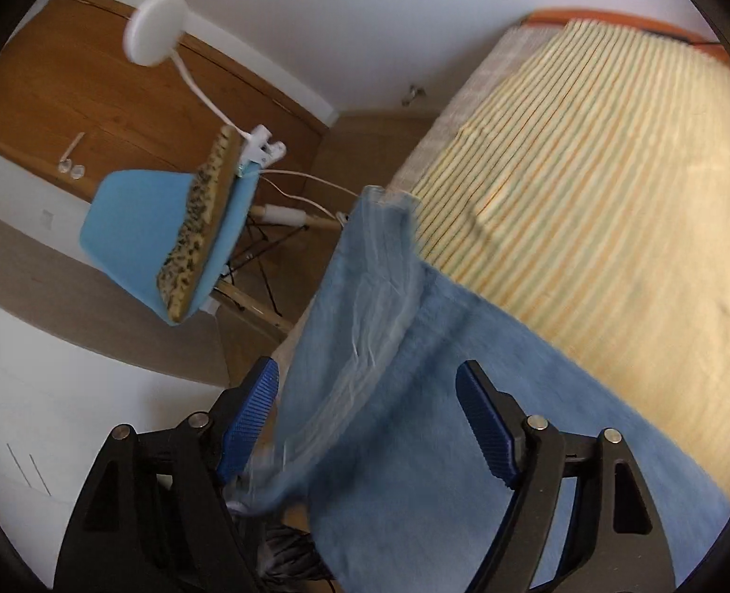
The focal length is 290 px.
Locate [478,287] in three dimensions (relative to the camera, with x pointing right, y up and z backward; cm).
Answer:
(7.1, 0.5, -17.2)

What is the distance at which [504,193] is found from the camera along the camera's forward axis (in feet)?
0.580

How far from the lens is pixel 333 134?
1257mm

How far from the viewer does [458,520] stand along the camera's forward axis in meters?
0.119

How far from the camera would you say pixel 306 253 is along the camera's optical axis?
3.436ft

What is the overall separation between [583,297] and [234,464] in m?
0.170

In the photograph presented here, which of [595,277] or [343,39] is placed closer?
[595,277]

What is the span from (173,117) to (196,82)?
223mm

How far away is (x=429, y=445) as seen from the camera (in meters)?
0.148

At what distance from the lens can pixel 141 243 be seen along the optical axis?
1.974 feet

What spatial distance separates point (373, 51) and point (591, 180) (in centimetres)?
79.8

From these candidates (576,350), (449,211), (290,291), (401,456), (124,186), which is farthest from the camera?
(290,291)

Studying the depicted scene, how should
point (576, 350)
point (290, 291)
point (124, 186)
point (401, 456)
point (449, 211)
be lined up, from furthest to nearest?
point (290, 291) → point (124, 186) → point (449, 211) → point (401, 456) → point (576, 350)

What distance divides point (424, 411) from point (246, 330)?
1213 mm

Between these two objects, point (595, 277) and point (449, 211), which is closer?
point (595, 277)

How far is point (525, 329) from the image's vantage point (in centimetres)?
13.3

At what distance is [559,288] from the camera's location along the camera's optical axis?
0.134 meters

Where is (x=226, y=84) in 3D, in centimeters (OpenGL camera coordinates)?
(-61.5, 93.3, -92.2)

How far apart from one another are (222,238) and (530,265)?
0.468m

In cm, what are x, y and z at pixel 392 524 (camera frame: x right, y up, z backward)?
(1.7, -14.5, -14.3)

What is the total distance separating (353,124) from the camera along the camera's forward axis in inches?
45.86

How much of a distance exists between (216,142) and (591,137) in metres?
0.523

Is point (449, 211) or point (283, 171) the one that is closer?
point (449, 211)
